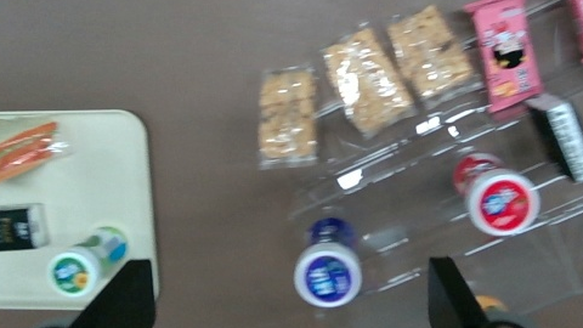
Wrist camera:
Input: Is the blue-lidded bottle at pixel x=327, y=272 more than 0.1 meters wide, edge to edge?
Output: nope
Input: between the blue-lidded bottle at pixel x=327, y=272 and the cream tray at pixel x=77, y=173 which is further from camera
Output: cream tray
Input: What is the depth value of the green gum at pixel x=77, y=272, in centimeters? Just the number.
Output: 52.1
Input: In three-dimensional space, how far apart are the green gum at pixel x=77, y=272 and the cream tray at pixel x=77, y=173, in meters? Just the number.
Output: 0.131
